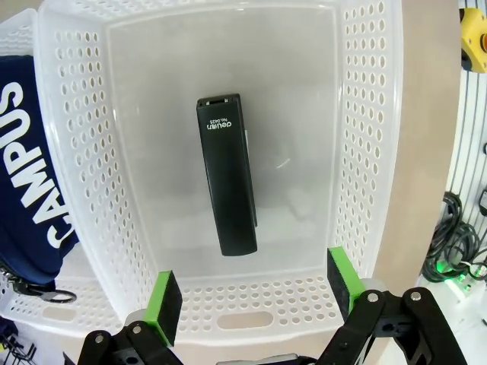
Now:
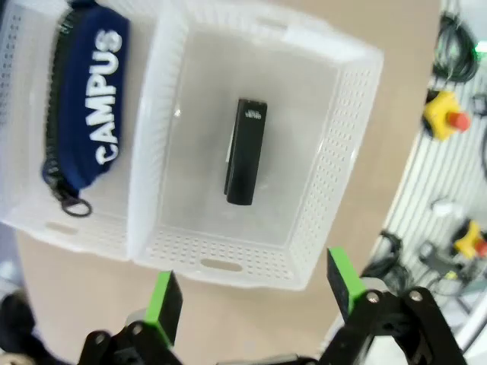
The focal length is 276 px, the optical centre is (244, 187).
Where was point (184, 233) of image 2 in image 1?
[194, 282]
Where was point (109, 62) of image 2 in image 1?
[17, 122]
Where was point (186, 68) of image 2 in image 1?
[114, 85]
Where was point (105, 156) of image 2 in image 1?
[57, 236]
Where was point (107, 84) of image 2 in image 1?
[27, 147]
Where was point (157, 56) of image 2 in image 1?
[43, 101]
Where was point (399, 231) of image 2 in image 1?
[454, 187]
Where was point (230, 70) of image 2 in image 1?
[173, 64]
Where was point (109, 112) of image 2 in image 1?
[45, 178]
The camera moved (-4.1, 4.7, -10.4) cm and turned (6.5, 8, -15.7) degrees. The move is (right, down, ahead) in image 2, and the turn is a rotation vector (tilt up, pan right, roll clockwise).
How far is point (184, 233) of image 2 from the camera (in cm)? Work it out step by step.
Same point in image 1: (194, 282)
Lens distortion: too large to triangulate
Depth ~ 36.3 cm
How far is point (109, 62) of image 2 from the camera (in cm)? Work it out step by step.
Same point in image 1: (17, 122)
Lens distortion: too large to triangulate
Depth ~ 24.8 cm
